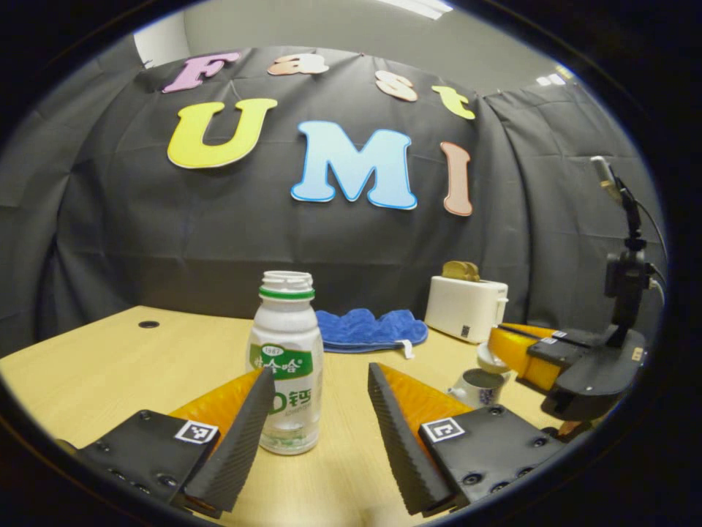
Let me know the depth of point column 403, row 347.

I'd say 47.7 cm.

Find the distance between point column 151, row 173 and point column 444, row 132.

Close to 107.2 cm.

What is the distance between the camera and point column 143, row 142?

47.5 cm from the camera.

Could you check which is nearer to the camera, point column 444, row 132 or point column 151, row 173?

That would be point column 151, row 173.

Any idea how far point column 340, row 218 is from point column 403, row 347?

Roughly 42.0 cm.

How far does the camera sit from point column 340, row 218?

Roughly 65.3 cm.

